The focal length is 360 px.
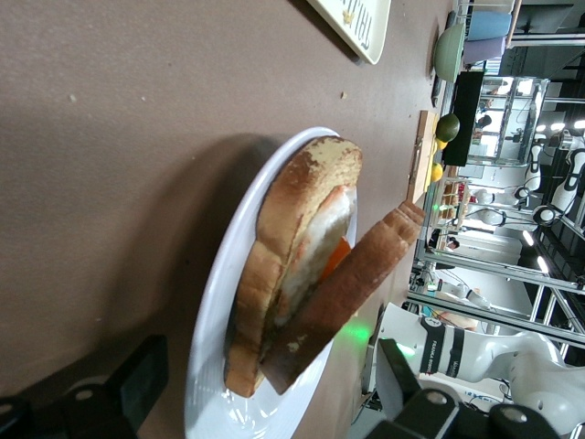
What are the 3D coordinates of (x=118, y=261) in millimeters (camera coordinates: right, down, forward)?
(-67, 14, 133)

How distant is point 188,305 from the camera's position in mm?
176

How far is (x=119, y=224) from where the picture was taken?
0.13 metres

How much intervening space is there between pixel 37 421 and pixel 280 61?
20.2cm

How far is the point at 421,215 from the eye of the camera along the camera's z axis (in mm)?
196

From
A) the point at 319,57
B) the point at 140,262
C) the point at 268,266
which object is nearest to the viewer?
the point at 140,262

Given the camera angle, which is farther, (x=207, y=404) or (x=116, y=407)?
(x=207, y=404)

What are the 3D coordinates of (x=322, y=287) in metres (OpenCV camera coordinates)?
(0.012, 0.029, 0.160)

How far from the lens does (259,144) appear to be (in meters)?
0.21

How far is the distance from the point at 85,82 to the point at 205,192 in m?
0.07

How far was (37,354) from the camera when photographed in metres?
0.11

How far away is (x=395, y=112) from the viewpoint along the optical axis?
56.3 cm

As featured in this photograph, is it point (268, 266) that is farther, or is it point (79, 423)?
point (268, 266)

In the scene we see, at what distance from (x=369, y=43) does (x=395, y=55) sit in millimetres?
148

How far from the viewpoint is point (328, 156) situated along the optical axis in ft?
0.57

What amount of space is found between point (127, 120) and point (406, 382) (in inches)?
5.20

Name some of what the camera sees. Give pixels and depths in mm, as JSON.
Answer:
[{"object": "plate", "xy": [224, 406], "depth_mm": 190}, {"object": "egg toast", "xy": [288, 230], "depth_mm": 157}]

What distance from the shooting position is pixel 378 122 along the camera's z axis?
0.47 meters
